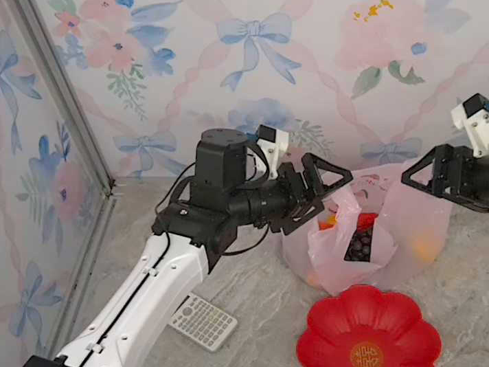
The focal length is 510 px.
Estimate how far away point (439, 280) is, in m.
1.072
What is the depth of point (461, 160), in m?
0.648
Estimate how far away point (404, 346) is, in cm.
95.9
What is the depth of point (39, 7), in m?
0.947
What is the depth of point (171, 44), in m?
1.017
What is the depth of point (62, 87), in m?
1.044
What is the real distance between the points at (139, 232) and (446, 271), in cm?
67.9
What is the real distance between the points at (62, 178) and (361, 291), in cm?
67.8
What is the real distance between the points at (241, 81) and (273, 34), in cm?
12.8
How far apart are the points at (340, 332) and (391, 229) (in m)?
0.222
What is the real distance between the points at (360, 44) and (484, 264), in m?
0.526
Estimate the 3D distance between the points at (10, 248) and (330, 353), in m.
0.600
